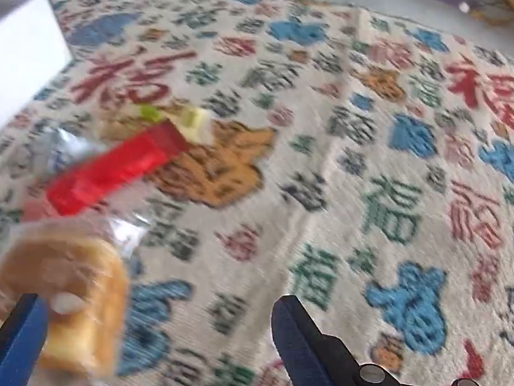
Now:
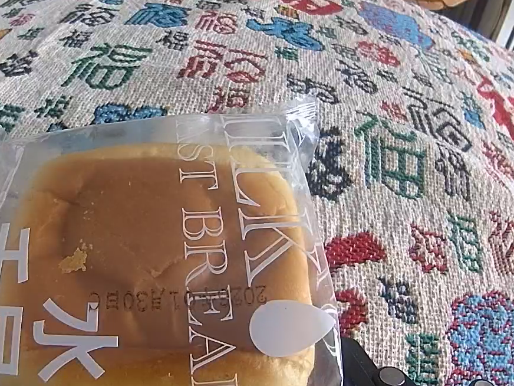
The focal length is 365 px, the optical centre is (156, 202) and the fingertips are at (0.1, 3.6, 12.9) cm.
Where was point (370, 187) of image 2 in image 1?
out of view
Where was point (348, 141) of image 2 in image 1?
out of view
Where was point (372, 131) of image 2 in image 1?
out of view
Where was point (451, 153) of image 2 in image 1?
out of view
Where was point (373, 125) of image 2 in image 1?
out of view
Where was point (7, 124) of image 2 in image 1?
[328, 276]
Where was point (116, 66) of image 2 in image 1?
[402, 213]
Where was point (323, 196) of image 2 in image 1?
out of view
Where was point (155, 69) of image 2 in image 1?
[433, 223]
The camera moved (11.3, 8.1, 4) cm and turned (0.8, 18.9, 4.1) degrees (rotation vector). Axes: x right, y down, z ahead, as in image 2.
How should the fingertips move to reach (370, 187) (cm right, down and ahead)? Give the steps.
Same point in image 1: out of view, so can't triangulate
Depth by eye ≈ 15.0 cm
Right of the camera ≈ 10.1 cm
Down from the camera ≈ -0.7 cm
Offset = (right, down, depth) - fingertips = (10.1, -0.7, 15.0) - (0.1, 3.6, 12.9) = (10.0, -4.3, 2.1) cm
Between the fingers? no
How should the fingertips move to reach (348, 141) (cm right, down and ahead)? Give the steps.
Same point in image 1: out of view, so can't triangulate
Depth by eye ≈ 16.1 cm
Right of the camera ≈ 9.5 cm
Down from the camera ≈ -3.0 cm
Offset = (right, down, depth) - fingertips = (9.5, -3.0, 16.1) - (0.1, 3.6, 12.9) = (9.4, -6.6, 3.2) cm
Between the fingers? no
